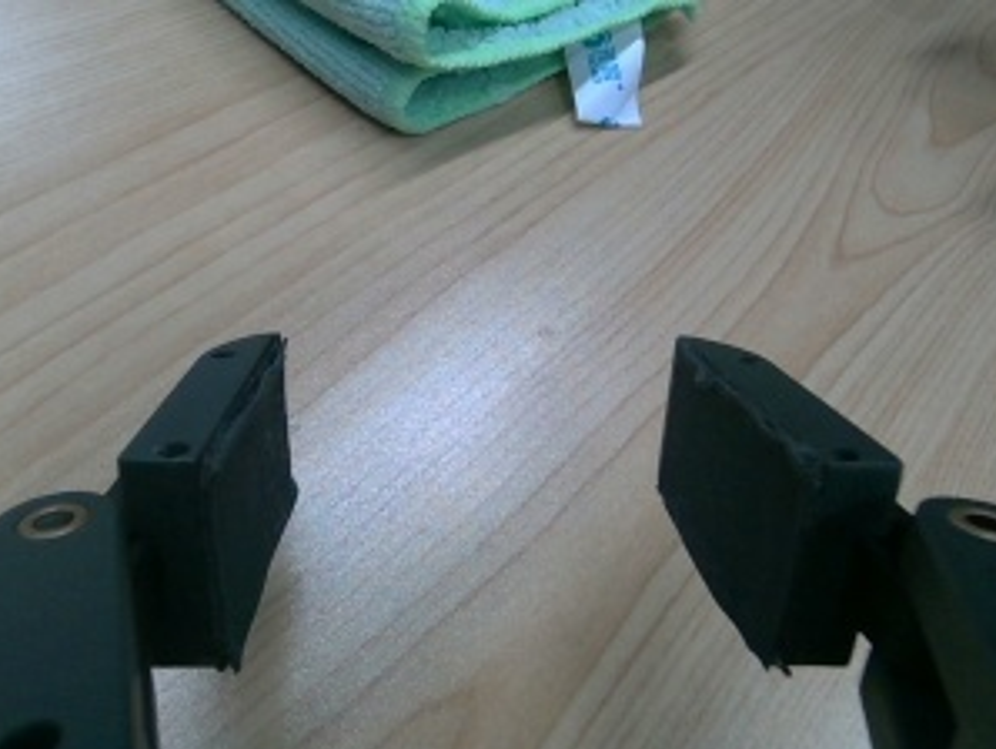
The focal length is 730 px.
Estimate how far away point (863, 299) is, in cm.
16.9
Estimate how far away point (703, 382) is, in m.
0.08
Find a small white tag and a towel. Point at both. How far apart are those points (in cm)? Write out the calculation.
Small white tag: at (606, 58), depth ≈ 19.0 cm
Towel: at (432, 61), depth ≈ 15.8 cm
Offset across the image ≈ 4.9 cm
Depth offset = 19.0 - 15.8 = 3.2 cm
Distance = sqrt(offset across the image^2 + depth offset^2) = sqrt(4.9^2 + 3.2^2) = 5.9 cm
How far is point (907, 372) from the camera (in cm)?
15.8
